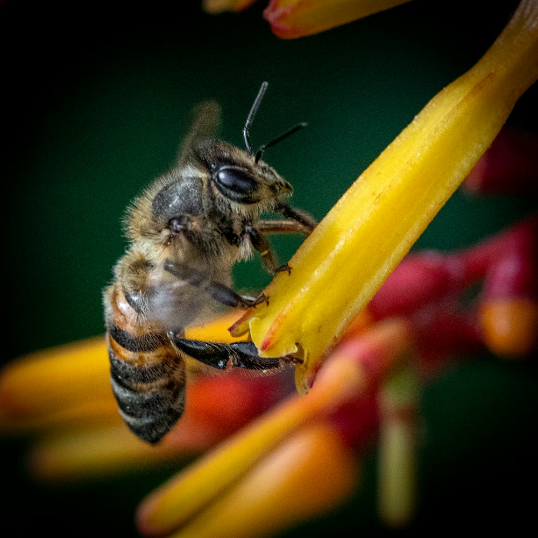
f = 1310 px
**Question:** Guess how far the bee near (192, 268) is from the lens. Give it in cm. Round it.
**Answer:** 5 cm.

**Question:** Guess how far pixel (140, 358) is from the lens. Give it in cm. Round it.
**Answer:** 5 cm.

**Question:** Guess how far pixel (376, 70) is from the lens. Give it in cm. Round it.
**Answer:** 7 cm.

**Question:** Guess how far pixel (244, 415) is from the lens. Give it in cm. Round it.
**Answer:** 7 cm.

**Question:** Guess how far pixel (369, 128) is from the lens. Give it in cm. Round it.
**Answer:** 8 cm.

